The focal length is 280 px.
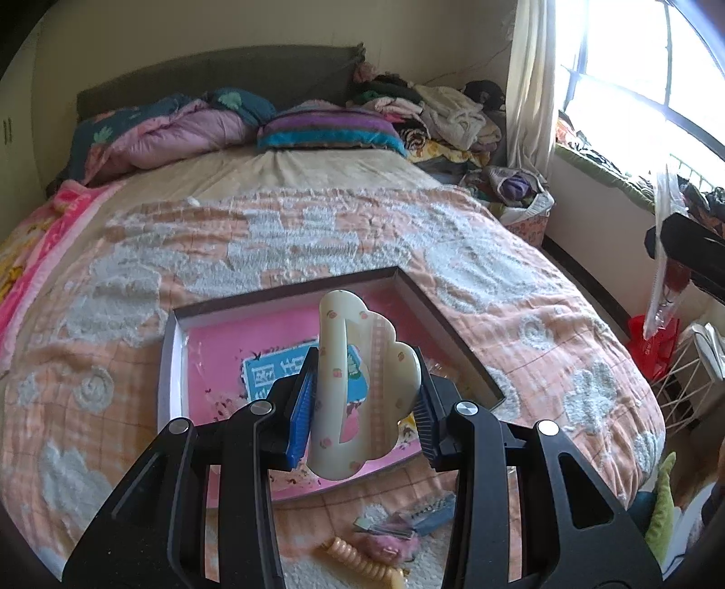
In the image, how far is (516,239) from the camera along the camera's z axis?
57.5cm

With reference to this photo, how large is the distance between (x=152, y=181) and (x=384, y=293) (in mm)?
939

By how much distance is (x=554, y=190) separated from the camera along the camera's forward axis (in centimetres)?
138.9

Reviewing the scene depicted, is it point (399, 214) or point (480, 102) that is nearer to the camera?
point (399, 214)

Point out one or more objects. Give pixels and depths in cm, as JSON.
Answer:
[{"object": "shallow pink-lined tray", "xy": [218, 349], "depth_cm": 28.2}]

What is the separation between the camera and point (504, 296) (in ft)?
1.33

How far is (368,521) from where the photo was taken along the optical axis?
0.17m

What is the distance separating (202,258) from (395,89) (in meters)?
1.64

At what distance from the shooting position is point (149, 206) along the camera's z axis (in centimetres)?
52.6

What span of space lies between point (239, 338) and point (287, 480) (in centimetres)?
18.0

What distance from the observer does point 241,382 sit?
25.5 centimetres

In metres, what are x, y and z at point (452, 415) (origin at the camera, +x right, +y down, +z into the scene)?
(0.027, 0.038, 0.074)

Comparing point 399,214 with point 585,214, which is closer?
point 399,214

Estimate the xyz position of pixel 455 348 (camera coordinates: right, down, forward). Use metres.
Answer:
(0.102, 0.065, 0.289)

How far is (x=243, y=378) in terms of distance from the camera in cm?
26.0

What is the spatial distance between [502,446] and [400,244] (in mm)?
451

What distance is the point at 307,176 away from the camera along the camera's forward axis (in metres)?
0.75

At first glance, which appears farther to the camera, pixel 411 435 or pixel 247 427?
pixel 411 435
